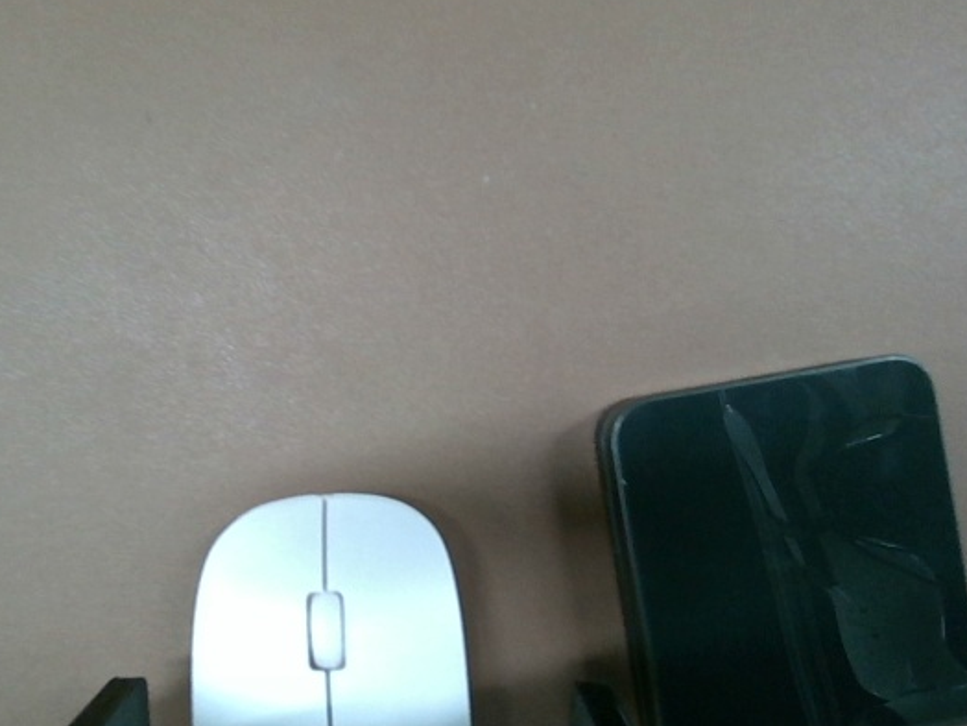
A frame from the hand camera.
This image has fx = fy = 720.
Input: To stack the black phone on top of the white mouse, which way across the picture must the black phone be moved, left or right?
Output: Left
Input: To separate the white mouse from the black phone by inserting the gripper between them, on which side of the white mouse does it enter in the image, left or right?
Output: Right
Input: Cropping slivers off the image's lower edge, which object is lost sooner, the black phone or the white mouse?
Output: The white mouse
